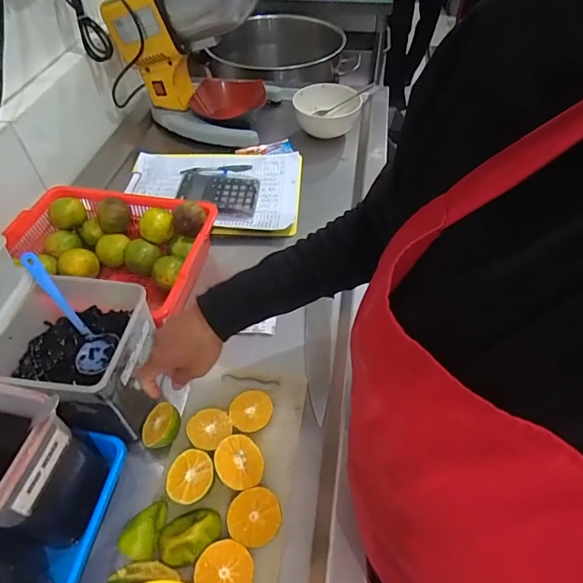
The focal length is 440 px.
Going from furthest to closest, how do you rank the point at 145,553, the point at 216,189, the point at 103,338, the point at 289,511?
1. the point at 216,189
2. the point at 103,338
3. the point at 289,511
4. the point at 145,553

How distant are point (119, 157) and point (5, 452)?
62.7cm

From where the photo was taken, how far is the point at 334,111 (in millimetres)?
917

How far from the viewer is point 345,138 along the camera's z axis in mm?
920

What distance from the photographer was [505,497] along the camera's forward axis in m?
0.198

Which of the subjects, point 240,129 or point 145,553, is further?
point 240,129

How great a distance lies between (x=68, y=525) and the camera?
438 mm

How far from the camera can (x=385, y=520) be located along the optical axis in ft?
0.960

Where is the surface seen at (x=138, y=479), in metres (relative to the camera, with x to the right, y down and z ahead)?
(-0.176, 0.215, 0.503)

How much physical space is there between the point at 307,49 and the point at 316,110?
62.8 centimetres

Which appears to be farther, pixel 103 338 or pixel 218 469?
pixel 103 338

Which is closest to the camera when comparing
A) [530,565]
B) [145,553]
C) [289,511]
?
[530,565]

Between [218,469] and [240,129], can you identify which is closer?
[218,469]

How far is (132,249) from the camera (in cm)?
65.5

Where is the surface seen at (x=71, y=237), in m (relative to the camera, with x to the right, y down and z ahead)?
(-0.341, -0.083, 0.682)

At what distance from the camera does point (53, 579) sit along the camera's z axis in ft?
1.426

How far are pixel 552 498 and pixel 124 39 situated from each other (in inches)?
38.44

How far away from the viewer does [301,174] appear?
826mm

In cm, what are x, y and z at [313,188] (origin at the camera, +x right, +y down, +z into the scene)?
(4.3, -19.8, 84.1)

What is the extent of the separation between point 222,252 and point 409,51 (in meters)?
2.165

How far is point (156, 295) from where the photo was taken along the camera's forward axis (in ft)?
2.188

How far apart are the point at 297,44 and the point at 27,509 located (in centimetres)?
142.5

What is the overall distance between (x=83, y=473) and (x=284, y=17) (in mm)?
1372
